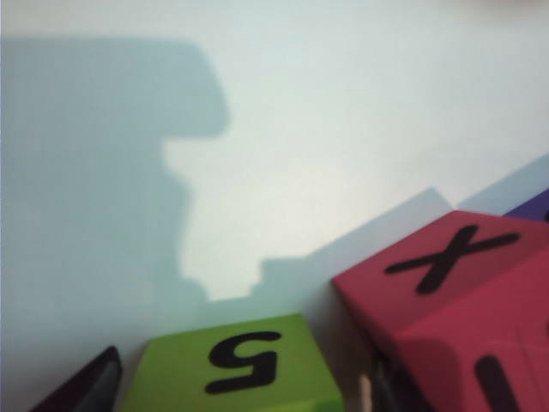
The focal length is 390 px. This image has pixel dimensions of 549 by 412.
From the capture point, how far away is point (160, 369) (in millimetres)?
104

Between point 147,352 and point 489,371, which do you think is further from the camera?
point 147,352

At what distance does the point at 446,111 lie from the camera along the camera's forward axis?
13.5 cm

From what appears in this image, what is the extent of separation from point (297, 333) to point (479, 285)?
0.05 m

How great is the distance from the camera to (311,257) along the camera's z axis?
13.3cm

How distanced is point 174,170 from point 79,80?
0.127 feet

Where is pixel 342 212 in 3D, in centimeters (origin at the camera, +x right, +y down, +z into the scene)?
(2.1, 0.2, 13.3)

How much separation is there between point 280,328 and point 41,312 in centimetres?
7.6

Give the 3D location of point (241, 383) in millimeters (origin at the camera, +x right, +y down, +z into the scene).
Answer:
(-10, 42, 93)

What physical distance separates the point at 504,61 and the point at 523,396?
10.7 centimetres

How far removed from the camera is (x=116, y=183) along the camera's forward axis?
0.403ft

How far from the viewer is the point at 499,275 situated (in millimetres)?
87

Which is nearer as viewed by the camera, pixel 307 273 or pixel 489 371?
pixel 489 371

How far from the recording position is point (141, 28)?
12.0 centimetres

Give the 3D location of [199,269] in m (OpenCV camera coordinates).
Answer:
(-0.027, 0.021, 0.129)

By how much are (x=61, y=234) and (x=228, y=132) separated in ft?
0.20

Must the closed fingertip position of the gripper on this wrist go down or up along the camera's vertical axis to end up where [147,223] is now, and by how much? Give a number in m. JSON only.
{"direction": "up", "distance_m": 0.033}

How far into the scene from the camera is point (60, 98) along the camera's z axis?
0.12 m

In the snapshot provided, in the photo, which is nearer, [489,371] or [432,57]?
[489,371]

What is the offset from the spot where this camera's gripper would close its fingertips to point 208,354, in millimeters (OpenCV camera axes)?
(-11, 4, 15)

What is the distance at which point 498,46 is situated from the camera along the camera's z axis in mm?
135

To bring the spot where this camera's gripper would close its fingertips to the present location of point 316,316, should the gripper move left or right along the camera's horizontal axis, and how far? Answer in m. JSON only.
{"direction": "right", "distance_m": 0.021}

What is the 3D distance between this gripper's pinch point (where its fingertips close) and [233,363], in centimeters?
1.0

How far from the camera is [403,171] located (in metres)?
0.14

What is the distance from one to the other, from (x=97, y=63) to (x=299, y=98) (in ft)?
0.21
